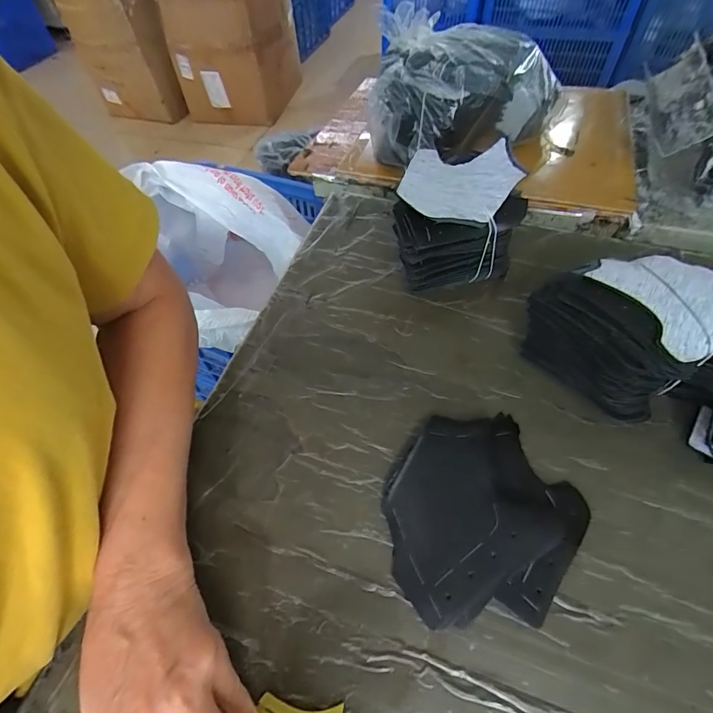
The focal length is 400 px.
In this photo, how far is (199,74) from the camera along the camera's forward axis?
2.028 meters

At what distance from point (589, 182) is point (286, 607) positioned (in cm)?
60.5

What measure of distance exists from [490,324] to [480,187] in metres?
0.134

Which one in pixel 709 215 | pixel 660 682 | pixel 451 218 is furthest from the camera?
pixel 709 215

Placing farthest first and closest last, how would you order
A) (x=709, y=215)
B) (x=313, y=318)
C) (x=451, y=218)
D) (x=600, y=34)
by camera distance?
(x=600, y=34), (x=709, y=215), (x=313, y=318), (x=451, y=218)

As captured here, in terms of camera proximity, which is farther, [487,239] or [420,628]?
[487,239]

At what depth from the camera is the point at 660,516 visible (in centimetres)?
30.8

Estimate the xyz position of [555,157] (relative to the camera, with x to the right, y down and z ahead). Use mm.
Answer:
(299, -299, 595)

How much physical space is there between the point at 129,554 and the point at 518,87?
642mm

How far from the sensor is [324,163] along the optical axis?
64.8 cm

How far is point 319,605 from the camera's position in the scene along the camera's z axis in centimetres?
28.1

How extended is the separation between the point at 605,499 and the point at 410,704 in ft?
0.674

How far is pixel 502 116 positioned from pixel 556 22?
180.4 centimetres

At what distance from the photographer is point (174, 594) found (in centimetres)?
23.7

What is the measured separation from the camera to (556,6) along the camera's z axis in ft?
5.708

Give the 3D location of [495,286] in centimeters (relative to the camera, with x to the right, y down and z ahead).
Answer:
(15.1, -7.6, 43.1)

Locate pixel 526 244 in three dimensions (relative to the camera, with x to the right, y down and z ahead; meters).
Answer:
(0.197, -0.129, 0.459)

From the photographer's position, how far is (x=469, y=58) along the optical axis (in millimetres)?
479

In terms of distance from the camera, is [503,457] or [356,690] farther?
[503,457]

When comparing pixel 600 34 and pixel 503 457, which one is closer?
pixel 503 457

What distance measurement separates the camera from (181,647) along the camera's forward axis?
0.220 metres

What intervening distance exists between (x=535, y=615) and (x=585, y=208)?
463 millimetres

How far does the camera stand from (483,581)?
0.904 feet
